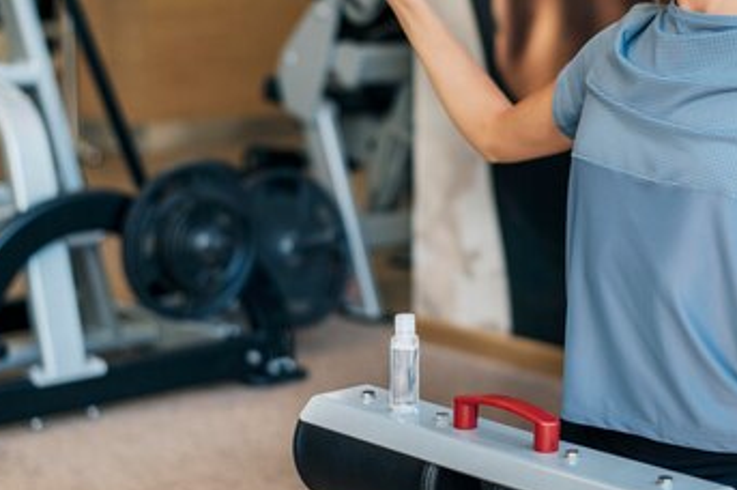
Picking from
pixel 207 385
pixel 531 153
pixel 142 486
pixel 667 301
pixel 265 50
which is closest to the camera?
pixel 667 301

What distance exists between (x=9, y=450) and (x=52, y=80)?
84cm

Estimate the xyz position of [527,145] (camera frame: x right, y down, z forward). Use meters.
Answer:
(0.18, -0.11, 1.94)

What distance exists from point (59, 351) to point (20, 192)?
34 centimetres

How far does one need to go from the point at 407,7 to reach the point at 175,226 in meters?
1.76

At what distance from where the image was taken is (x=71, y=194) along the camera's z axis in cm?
351

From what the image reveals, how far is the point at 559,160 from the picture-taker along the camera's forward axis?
12.6ft

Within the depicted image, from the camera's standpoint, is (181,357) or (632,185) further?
(181,357)

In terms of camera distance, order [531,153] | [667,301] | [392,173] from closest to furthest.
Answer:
[667,301], [531,153], [392,173]

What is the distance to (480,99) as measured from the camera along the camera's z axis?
77.6 inches

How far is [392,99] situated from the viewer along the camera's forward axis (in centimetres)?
481

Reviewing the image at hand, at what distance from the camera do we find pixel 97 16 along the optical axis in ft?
24.0

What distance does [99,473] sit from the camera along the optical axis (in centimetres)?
329

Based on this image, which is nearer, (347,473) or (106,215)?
(347,473)

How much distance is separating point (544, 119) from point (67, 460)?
175 cm

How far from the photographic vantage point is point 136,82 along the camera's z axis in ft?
23.6

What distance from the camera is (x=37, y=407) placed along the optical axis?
352 cm

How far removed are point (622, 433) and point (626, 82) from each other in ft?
1.17

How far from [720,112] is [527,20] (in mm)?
2281

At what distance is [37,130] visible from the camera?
3.57 m

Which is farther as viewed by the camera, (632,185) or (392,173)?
(392,173)

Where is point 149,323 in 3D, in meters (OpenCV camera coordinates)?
(-0.51, 0.18, 4.06)

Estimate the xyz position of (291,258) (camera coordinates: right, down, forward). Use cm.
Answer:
(-19, 3, 415)
